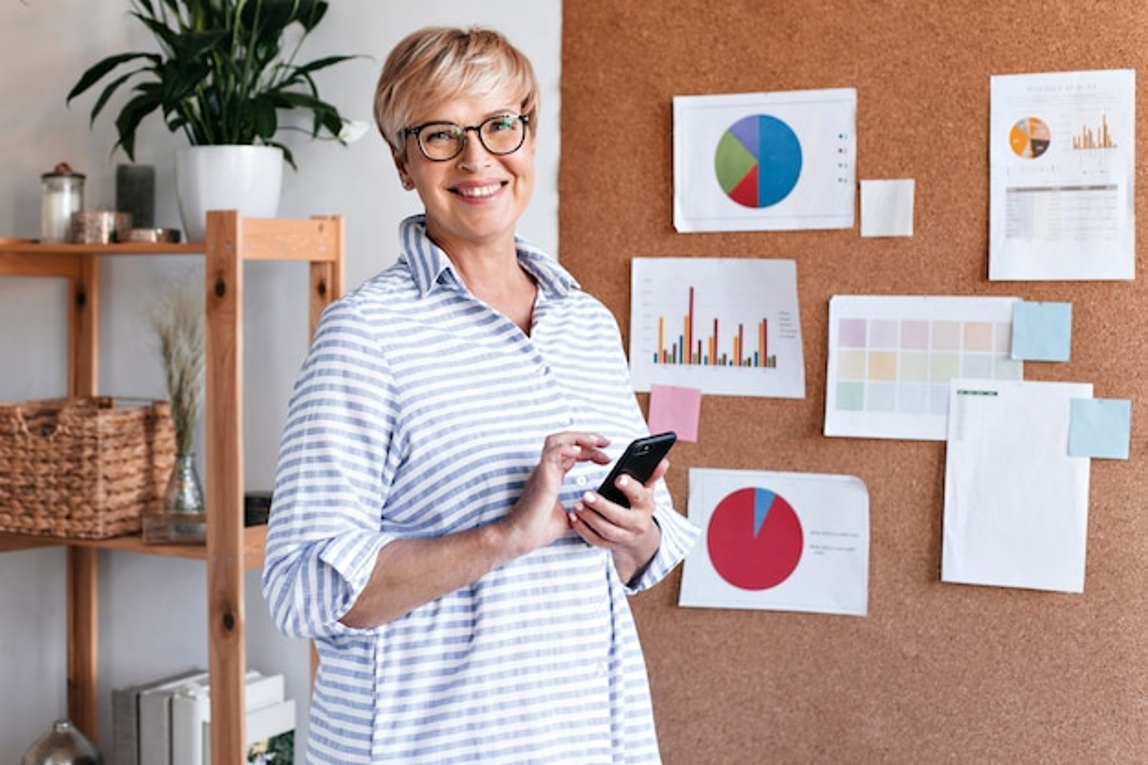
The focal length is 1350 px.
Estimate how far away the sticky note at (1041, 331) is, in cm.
201.0
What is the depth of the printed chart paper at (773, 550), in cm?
218.2
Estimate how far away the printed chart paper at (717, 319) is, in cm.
221.1
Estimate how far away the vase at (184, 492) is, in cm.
237.9
